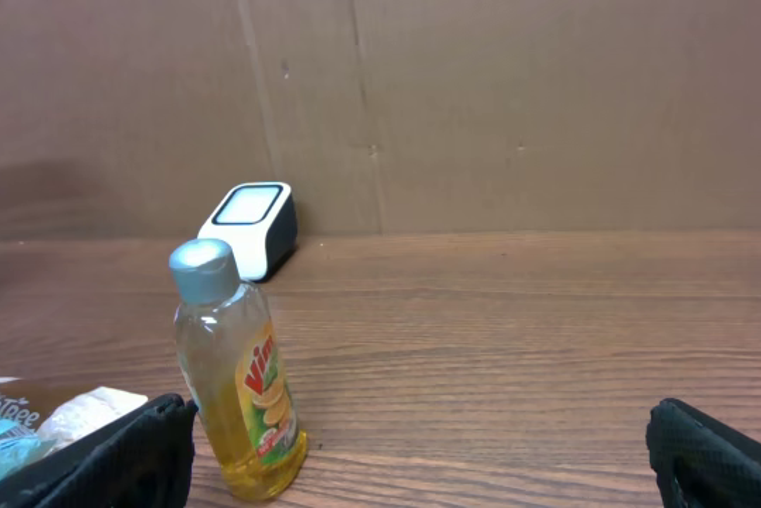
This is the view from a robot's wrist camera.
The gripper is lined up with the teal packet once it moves eleven inches left and six inches down.
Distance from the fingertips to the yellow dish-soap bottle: seven inches.
